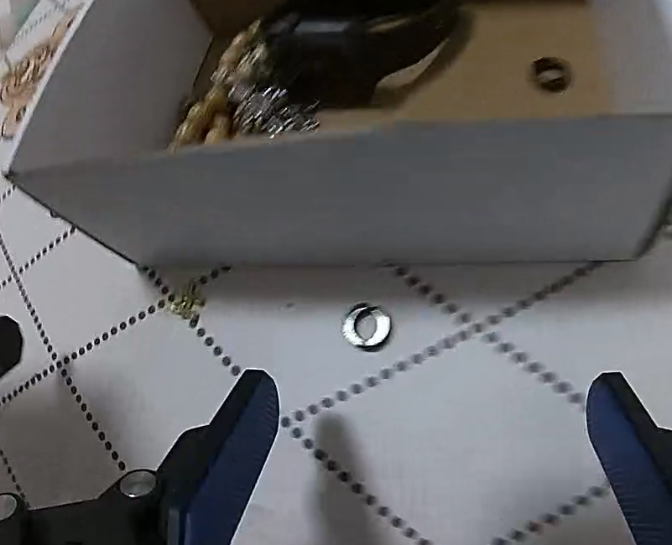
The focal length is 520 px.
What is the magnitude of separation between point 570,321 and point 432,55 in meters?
0.111

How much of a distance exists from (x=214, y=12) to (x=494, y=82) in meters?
0.130

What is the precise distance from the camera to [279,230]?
142 mm

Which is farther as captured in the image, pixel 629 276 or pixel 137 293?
pixel 137 293

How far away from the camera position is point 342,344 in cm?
15.4

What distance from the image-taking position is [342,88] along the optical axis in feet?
0.581

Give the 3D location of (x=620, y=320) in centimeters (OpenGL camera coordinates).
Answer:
(7.9, -1.5, -12.9)

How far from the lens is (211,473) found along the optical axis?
8.0 centimetres

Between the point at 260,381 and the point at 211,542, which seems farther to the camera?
the point at 260,381

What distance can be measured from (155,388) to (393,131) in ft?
0.416

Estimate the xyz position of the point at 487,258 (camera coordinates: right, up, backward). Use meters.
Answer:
(0.043, 0.004, -0.144)

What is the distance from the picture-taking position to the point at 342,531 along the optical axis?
0.443 feet

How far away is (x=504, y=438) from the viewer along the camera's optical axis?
0.130 metres

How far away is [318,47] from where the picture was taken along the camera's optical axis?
16.0cm

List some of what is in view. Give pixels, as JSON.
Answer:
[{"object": "silver ring", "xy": [367, 327]}]

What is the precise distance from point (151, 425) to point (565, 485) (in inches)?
5.21

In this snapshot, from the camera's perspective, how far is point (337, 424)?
14.6 cm
